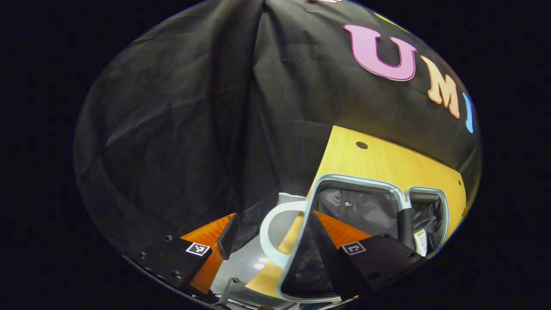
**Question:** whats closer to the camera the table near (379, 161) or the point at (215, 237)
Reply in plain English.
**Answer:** For the table near (379, 161) versus the point at (215, 237), closer to the camera is the point at (215, 237).

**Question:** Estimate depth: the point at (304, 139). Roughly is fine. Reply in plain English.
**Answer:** The point at (304, 139) lies at roughly 28in from the camera.

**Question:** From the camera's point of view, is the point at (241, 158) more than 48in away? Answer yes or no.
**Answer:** No

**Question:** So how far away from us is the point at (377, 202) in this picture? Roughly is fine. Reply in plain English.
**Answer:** Measured from the camera, the point at (377, 202) is 9in away.

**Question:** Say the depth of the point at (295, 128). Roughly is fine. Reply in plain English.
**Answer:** The image puts the point at (295, 128) at a depth of 26in.

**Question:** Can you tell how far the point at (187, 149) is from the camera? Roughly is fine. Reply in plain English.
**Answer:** Relative to the camera, the point at (187, 149) sits at a depth of 12in.

